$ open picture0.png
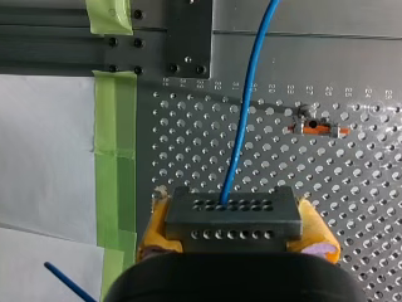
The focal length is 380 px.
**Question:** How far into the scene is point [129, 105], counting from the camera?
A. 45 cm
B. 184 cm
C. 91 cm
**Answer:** A.

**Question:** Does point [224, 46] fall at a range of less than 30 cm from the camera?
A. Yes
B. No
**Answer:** B.

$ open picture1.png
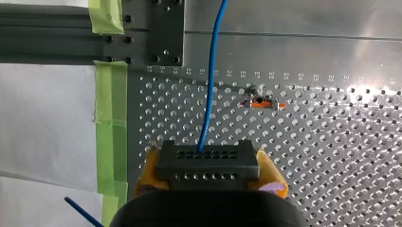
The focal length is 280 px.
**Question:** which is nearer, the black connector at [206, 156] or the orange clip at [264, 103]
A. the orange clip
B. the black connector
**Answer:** B.

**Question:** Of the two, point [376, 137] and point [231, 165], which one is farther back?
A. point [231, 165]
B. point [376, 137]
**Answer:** B.

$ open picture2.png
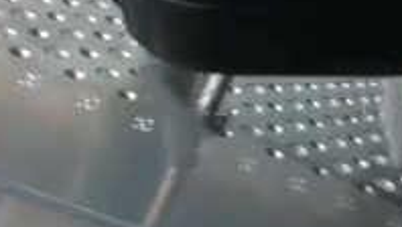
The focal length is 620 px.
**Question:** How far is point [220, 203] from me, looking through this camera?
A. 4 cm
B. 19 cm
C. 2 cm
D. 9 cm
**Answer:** B.

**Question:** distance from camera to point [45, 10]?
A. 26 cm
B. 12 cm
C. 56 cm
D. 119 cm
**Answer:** A.

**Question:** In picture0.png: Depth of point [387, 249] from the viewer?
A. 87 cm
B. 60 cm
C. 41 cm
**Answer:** C.

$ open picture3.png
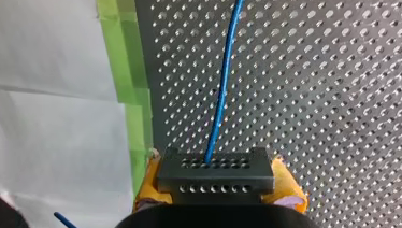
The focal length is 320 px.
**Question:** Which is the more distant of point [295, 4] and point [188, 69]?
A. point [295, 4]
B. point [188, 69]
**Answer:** B.

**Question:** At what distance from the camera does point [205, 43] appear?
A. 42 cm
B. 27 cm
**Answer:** A.

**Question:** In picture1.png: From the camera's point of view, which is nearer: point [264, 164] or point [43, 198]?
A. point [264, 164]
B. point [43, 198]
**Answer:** A.

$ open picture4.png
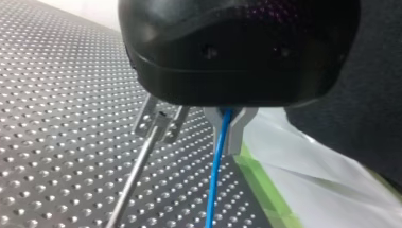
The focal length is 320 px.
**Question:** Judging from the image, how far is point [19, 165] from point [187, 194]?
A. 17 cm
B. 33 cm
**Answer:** A.

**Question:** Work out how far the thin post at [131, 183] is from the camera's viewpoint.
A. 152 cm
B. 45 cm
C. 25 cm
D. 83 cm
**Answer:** C.

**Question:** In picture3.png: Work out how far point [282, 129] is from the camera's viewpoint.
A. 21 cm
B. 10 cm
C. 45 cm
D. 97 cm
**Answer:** C.

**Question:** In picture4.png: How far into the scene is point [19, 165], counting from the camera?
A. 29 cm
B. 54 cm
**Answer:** A.

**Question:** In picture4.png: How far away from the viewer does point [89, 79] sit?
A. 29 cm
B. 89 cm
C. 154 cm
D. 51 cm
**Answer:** D.

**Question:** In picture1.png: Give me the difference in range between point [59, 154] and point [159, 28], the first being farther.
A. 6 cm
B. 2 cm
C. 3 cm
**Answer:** A.

